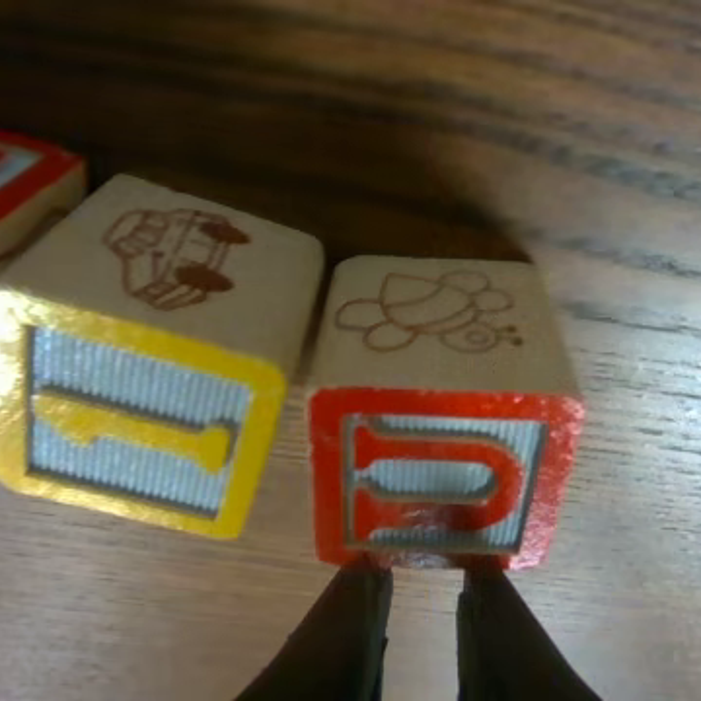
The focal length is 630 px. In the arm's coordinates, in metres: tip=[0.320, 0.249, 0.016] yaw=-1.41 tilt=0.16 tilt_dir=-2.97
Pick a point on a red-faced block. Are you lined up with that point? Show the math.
Red-faced block: pixel (444, 478)
Spot straight below the gripper: (418, 465)
Error right in the image ≈ 0.003 m
Error up in the image ≈ 0.027 m, after correcting for the viewing angle (in raw pixels, the point is below the landing spot)
Image right, in the arm's axes = (cos(yaw), sin(yaw)) = (cos(-1.41), sin(-1.41)) = (0.160, -0.987)
Image up, in the arm's axes = (-sin(yaw), cos(yaw)) = (0.987, 0.160)
Move = error right × image right + error up × image up = 0.003 × (0.160, -0.987) + 0.027 × (0.987, 0.160) = (0.027, 0.001) m
Goal = tip + move = (0.320, 0.249) + (0.027, 0.001) = (0.347, 0.250) m
Length of the move = √(0.027² + 0.001²) = 0.027 m
Lined up (within 0.02 m)? 0.027 ≥ 0.02, so no
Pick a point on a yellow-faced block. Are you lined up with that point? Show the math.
Yellow-faced block: pixel (154, 370)
Spot straight below the gripper: (418, 465)
Error right in the image ≈ -0.027 m
Error up in the image ≈ 0.043 m
Image right, in the arm's axes = (cos(yaw), sin(yaw)) = (cos(-1.41), sin(-1.41)) = (0.160, -0.987)
Image up, in the arm's axes = (-sin(yaw), cos(yaw)) = (0.987, 0.160)
Move = error right × image right + error up × image up = -0.027 × (0.160, -0.987) + 0.043 × (0.987, 0.160) = (0.038, 0.034) m
Goal = tip + move = (0.320, 0.249) + (0.038, 0.034) = (0.358, 0.283) m
Length of the move = √(0.038² + 0.034²) = 0.051 m
Lined up (within 0.02 m)? 0.051 ≥ 0.02, so no
